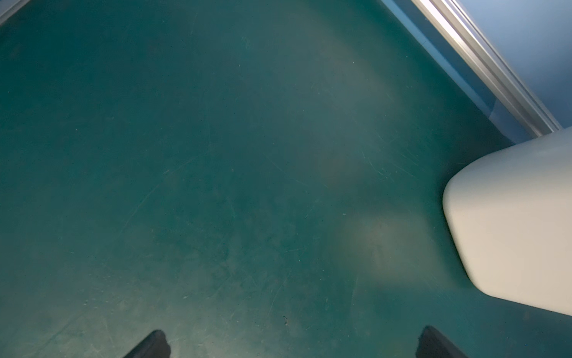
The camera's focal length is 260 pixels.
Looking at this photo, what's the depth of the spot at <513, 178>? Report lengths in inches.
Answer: 12.0 inches
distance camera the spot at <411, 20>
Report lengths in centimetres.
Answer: 45.2 centimetres
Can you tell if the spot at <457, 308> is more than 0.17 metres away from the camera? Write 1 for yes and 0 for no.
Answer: 1
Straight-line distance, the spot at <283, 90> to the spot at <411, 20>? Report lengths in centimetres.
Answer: 29.2 centimetres
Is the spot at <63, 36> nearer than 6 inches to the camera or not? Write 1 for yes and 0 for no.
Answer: 0
